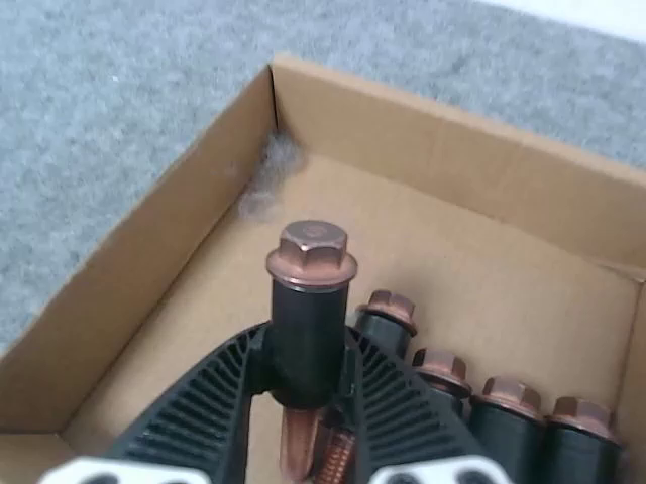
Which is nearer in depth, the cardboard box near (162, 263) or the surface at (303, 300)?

surface at (303, 300)

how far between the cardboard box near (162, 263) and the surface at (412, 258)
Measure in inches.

3.4

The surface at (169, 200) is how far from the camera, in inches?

5.6

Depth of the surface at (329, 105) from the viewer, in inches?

6.5

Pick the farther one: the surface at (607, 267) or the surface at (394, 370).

surface at (607, 267)

